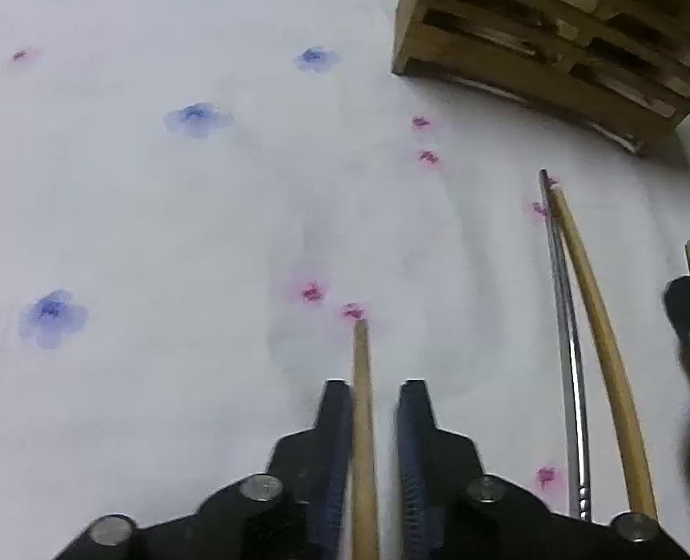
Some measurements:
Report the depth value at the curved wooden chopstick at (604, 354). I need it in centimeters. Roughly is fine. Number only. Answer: 15
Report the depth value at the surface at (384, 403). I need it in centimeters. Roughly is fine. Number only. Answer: 13
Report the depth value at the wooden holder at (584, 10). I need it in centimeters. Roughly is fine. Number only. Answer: 15
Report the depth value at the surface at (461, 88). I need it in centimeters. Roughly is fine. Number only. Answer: 20
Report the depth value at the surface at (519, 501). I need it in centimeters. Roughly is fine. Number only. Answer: 7
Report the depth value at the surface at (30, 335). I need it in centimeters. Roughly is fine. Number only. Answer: 11
